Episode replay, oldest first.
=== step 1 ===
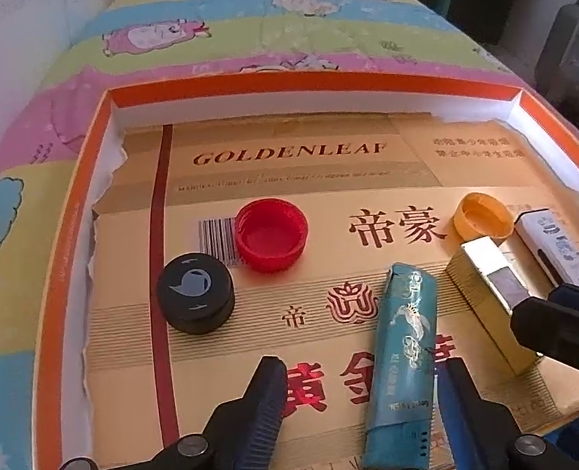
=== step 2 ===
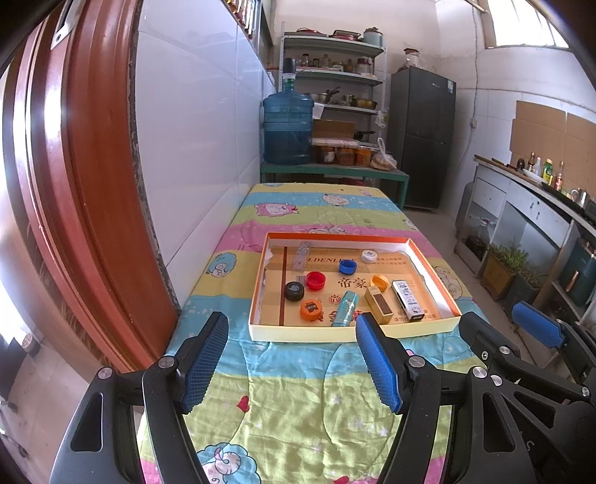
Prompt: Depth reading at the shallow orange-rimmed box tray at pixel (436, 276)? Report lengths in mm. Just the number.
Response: 342

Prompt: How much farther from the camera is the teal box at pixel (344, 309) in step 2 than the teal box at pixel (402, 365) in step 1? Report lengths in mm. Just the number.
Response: 173

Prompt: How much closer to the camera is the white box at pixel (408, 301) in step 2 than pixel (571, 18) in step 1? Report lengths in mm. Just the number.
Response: 872

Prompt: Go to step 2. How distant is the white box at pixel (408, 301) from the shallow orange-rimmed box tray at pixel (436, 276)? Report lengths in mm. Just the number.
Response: 82

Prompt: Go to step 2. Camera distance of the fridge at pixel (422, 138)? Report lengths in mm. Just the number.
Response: 1734

